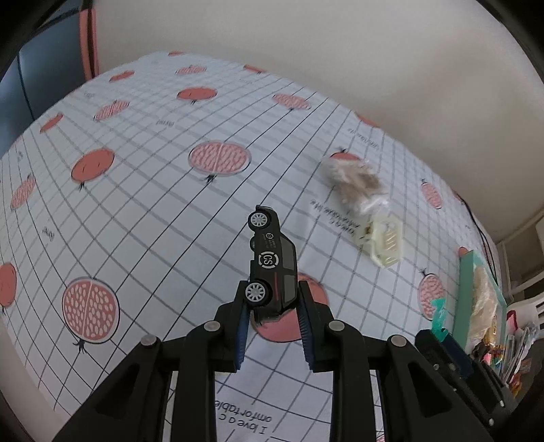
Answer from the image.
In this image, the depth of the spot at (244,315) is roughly 9.1 centimeters.
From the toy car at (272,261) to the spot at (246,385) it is 10.7 centimeters.
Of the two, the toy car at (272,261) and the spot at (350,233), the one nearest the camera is the toy car at (272,261).
